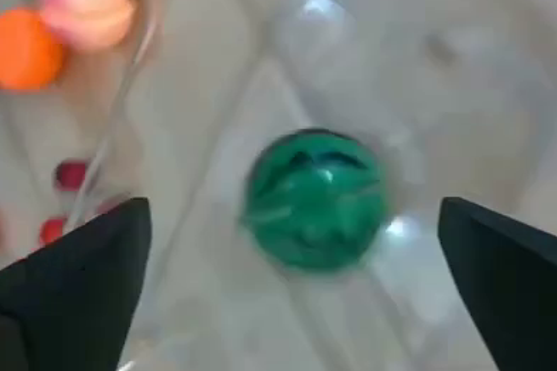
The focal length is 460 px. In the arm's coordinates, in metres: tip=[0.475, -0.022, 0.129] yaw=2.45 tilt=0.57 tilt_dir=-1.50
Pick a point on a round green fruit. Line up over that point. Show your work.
Round green fruit: at (315, 197)
Going straight down, the gripper lands at: (393, 186)
Error right in the image ≈ -0.029 m
Error up in the image ≈ -0.004 m
Image right, in the arm's axes = (cos(yaw), sin(yaw)) = (cos(2.45), sin(2.45)) = (-0.770, 0.638)
Image up, in the arm's axes = (-sin(yaw), cos(yaw)) = (-0.638, -0.770)
Move = error right × image right + error up × image up = -0.029 × (-0.770, 0.638) + (-0.004) × (-0.638, -0.770) = (0.025, -0.015) m
New position = tip + move = (0.475, -0.022) + (0.025, -0.015) = (0.500, -0.037) m
Distance to move = √(0.025² + (-0.015)²) = 0.029 m
Lined up to begin with (within 0.02 m)? 0.029 ≥ 0.02, so no
